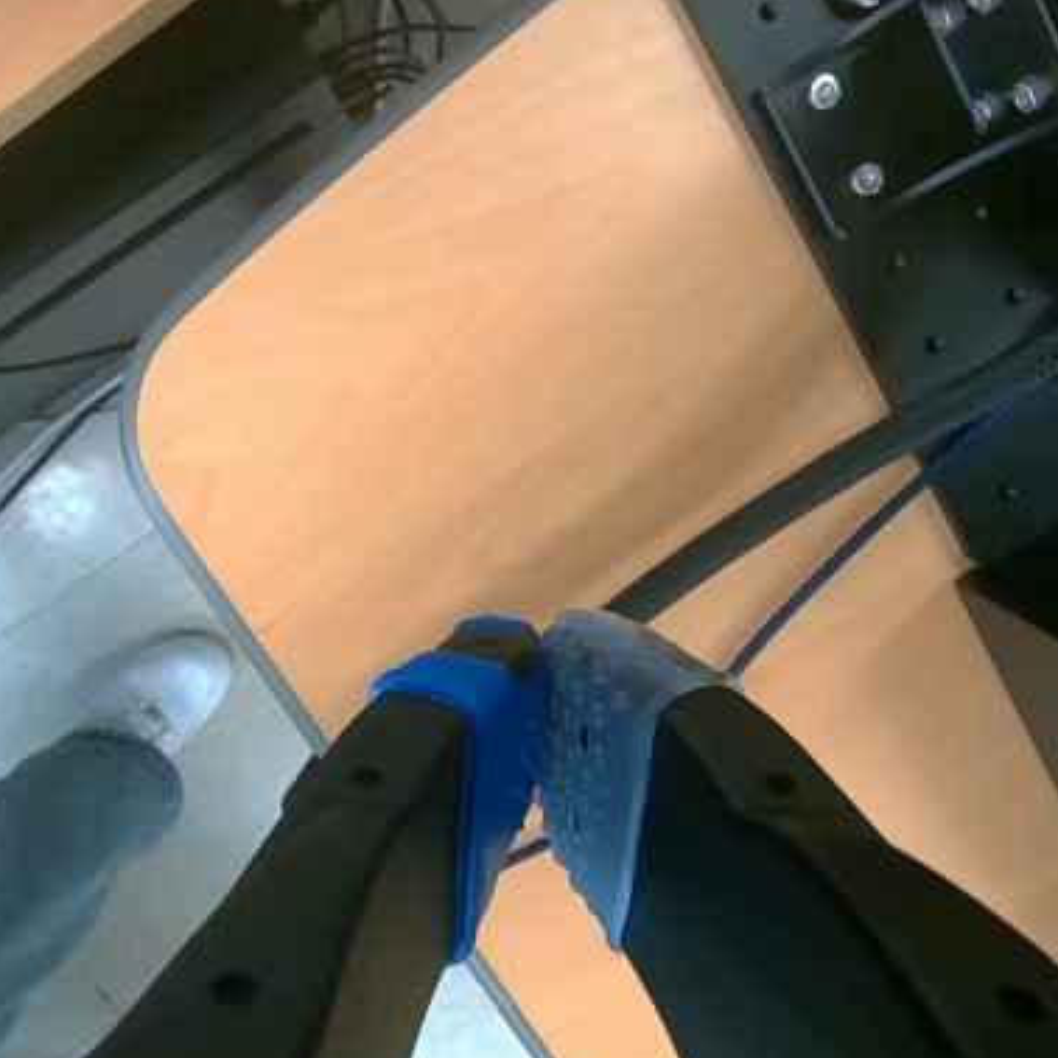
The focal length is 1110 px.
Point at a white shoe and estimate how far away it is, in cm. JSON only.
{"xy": [174, 681], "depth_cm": 115.2}
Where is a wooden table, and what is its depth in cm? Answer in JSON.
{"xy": [460, 351], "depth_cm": 37.8}
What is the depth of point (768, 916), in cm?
8.4
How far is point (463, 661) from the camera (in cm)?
11.4
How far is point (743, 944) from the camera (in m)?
0.088
